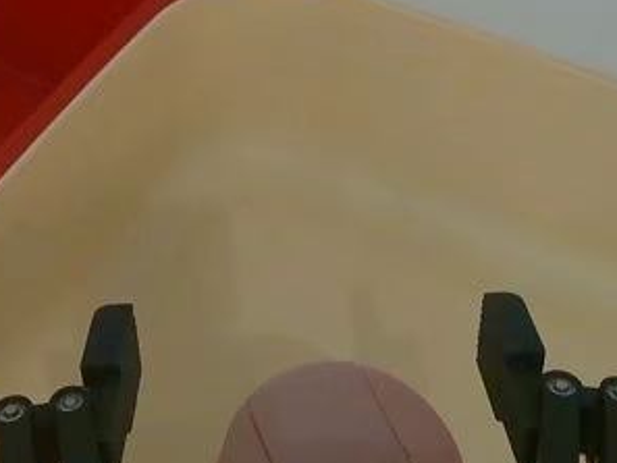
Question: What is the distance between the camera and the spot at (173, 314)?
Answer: around 10.2 inches

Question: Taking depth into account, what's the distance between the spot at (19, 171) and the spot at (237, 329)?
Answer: around 3.8 inches

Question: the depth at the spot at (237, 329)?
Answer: around 10.3 inches

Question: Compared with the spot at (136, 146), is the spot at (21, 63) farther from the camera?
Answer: yes

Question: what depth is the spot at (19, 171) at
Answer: around 7.5 inches

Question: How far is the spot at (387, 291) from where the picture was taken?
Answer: around 11.0 inches

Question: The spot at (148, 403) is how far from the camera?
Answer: around 9.6 inches

